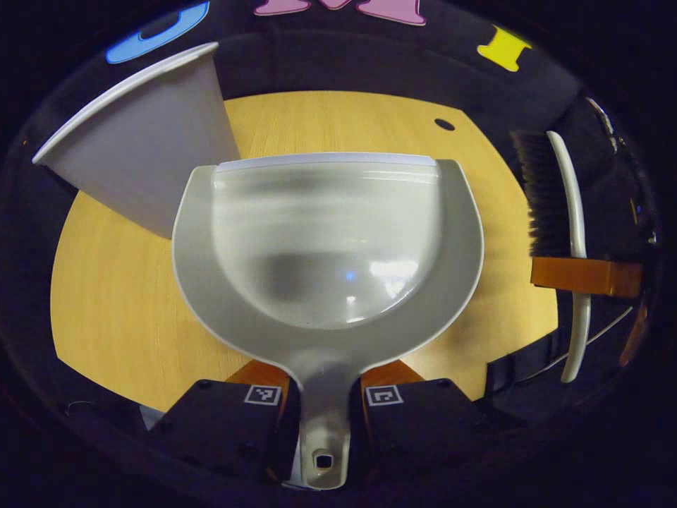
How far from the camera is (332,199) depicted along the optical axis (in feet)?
0.444

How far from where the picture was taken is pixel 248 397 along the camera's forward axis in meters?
0.063

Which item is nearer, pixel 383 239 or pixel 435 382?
pixel 435 382

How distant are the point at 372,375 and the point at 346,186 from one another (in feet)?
0.397

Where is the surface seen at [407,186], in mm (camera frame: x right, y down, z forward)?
(46, -50, 136)

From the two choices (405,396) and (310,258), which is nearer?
(405,396)

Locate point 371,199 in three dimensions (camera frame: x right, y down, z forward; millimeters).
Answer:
(21, -39, 137)

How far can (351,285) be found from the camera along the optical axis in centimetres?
13.3

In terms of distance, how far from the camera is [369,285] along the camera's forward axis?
13.3cm

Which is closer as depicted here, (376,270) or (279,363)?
(279,363)

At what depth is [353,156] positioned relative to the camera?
126 mm

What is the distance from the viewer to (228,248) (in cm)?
13.1

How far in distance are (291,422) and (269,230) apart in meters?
0.120

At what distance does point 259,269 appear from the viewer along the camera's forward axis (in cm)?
13.1

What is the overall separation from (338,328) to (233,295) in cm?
6.7

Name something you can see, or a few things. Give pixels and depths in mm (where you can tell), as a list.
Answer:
- yellow wooden desktop (111, 304)
- small broom (567, 233)
- white garbage bin (147, 148)
- dustpan (326, 254): 136 mm

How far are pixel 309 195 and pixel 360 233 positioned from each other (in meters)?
0.042

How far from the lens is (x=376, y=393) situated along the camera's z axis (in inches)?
2.78
